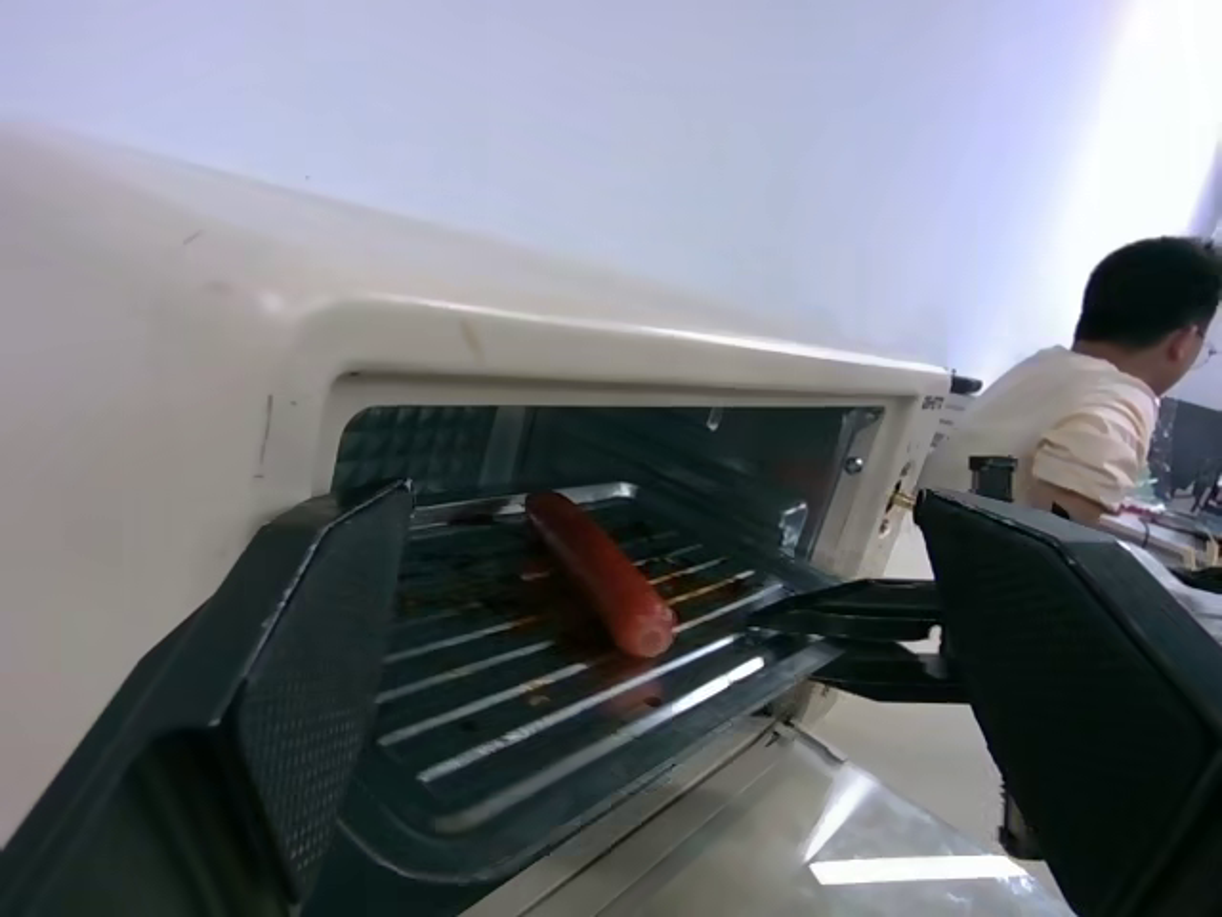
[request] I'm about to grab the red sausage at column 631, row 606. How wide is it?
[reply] 20 mm
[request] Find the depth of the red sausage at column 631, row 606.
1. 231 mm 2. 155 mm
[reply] 1. 231 mm
